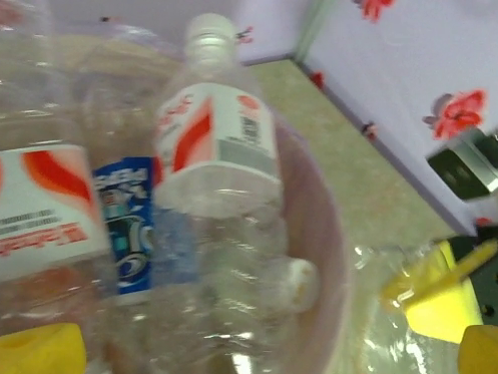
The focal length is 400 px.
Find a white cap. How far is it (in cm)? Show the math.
Pixel: (206, 23)
Endpoints: (187, 29), (233, 26)
Size in the image = √((233 - 187)² + (29 - 26)²) = 46 px
Real size ≈ 2.9 cm
Distance = focal length · real size / size in the image = 400 · 2.9 / 46 = 25.2 cm
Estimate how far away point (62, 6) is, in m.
0.52
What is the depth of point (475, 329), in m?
0.09
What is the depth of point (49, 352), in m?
0.08
